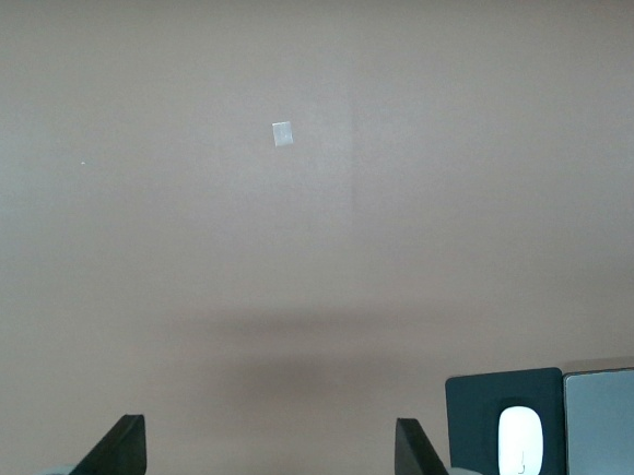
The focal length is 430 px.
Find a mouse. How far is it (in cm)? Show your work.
Position in the image: (519, 444)
Opposite edges: (499, 444), (542, 444)
Size in the image = 542 − 499 = 43 px
True size ≈ 5.9 cm
Distance from the camera = focal length × true size / size in the image = 430 × 5.9 / 43 = 59.0 cm
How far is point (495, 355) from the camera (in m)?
0.587
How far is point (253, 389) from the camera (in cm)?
61.0
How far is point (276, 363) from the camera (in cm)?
60.3
